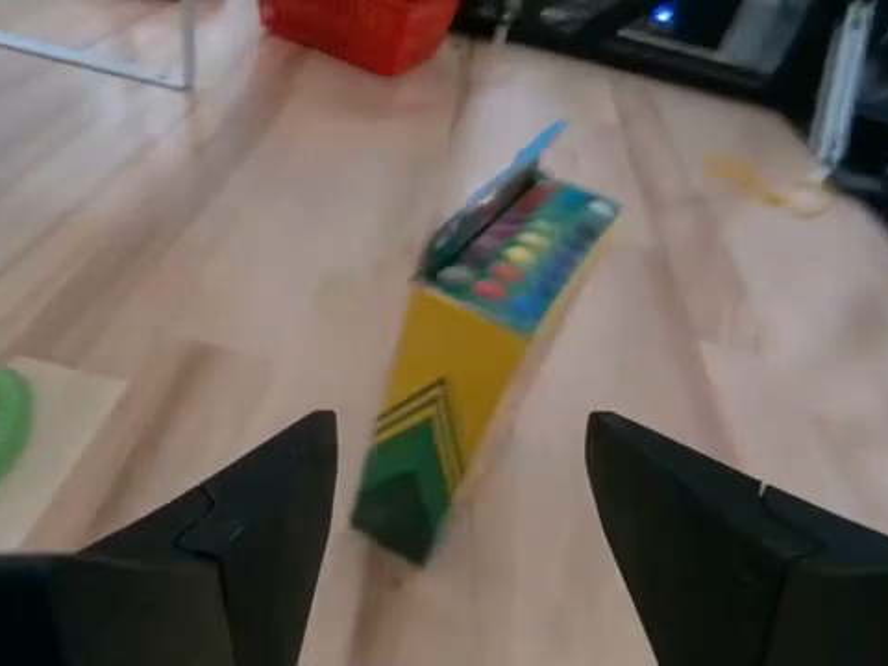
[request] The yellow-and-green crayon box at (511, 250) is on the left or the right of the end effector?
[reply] Right
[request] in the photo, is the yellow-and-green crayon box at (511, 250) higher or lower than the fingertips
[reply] Higher
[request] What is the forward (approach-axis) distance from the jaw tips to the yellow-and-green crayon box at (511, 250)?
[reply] 3.7 cm
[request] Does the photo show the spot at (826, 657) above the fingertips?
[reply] No
